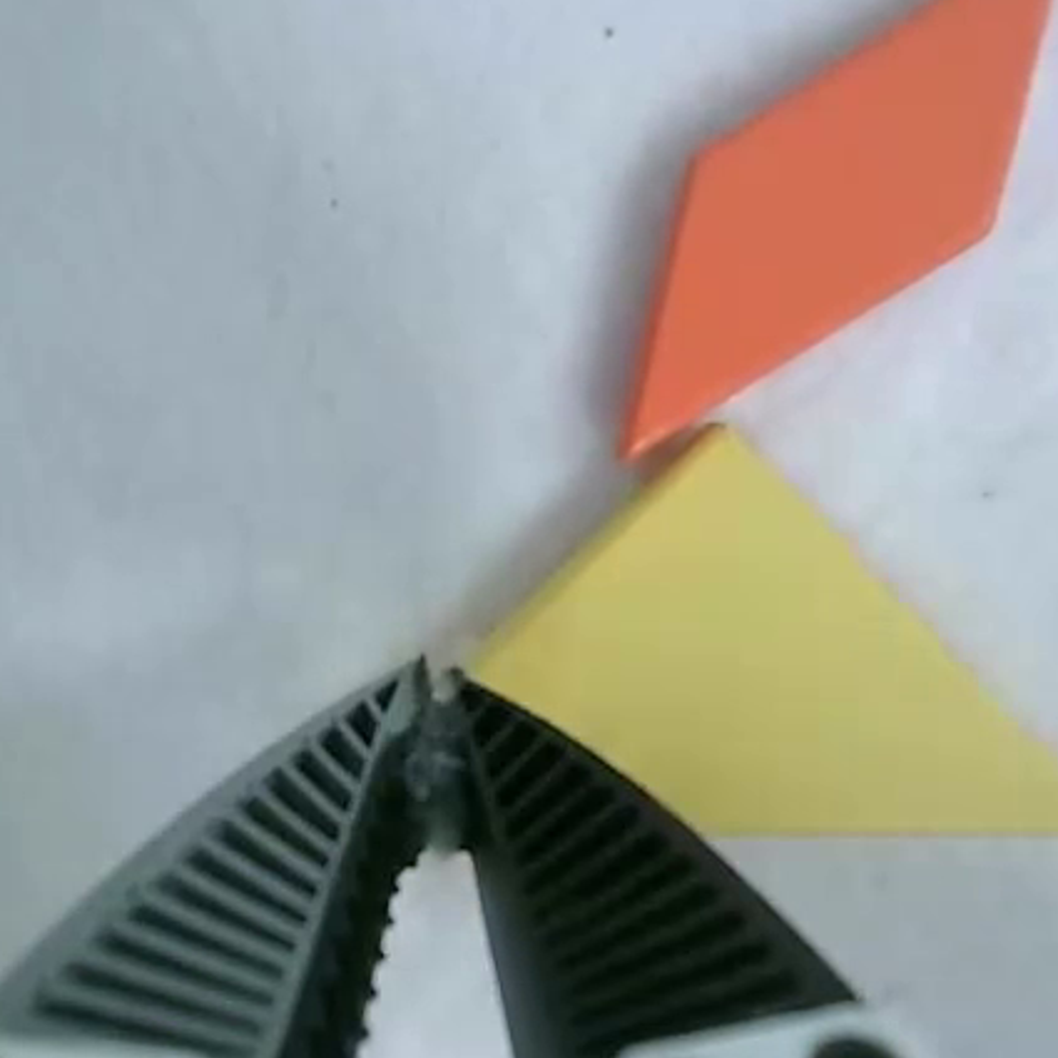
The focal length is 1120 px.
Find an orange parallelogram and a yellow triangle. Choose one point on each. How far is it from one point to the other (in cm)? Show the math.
Orange parallelogram: pixel (867, 177), depth ≈ 12.4 cm
Yellow triangle: pixel (718, 646), depth ≈ 12.9 cm
Offset across the image ≈ 5.4 cm
Depth offset = 12.9 − 12.4 = 0.5 cm
Total distance = √(offset across the image² + depth offset²) = √(5.4² + 0.5²) = 5.4 cm
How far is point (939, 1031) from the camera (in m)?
0.144
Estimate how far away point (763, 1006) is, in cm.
8.4
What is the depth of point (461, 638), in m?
0.139
